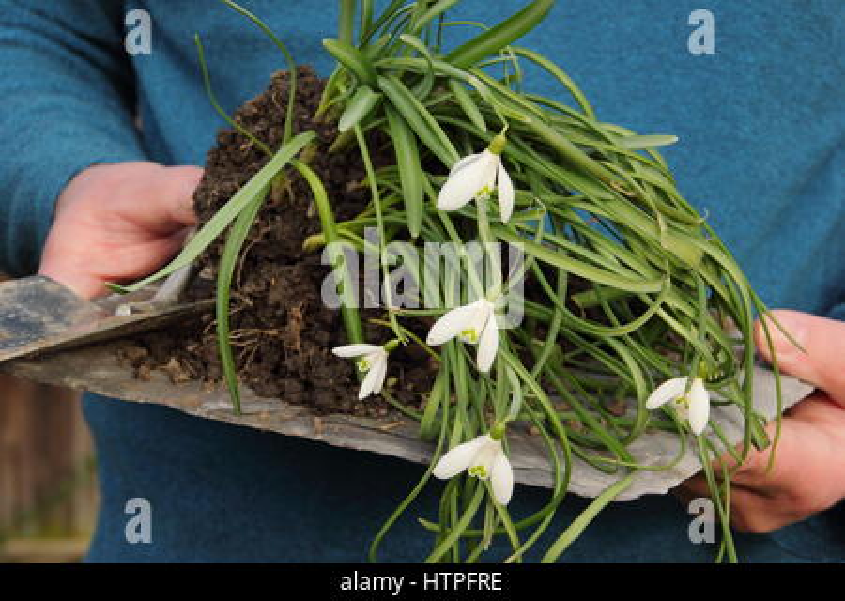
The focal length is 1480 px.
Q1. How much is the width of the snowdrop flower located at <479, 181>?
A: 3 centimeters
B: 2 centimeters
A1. A

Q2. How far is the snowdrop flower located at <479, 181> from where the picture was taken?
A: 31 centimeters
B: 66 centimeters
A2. B

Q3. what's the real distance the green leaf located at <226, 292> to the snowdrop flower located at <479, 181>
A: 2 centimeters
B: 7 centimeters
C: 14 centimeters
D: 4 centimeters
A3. C

